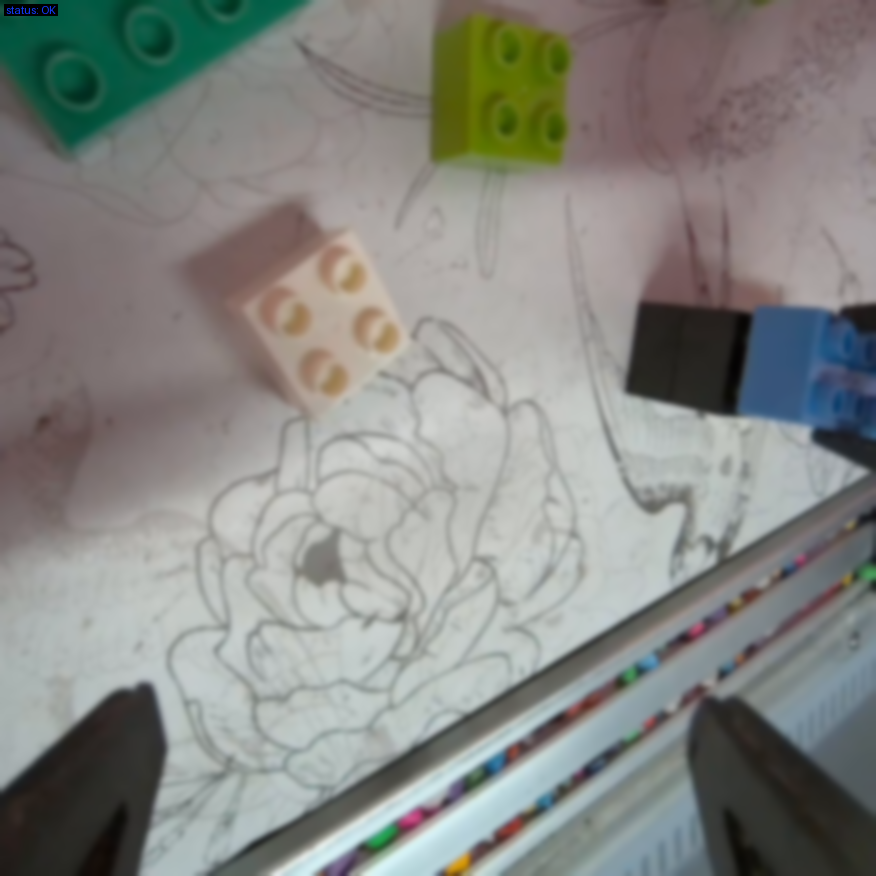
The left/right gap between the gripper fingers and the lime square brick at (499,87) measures 1.7cm right.
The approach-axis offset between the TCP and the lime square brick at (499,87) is 11.0cm.
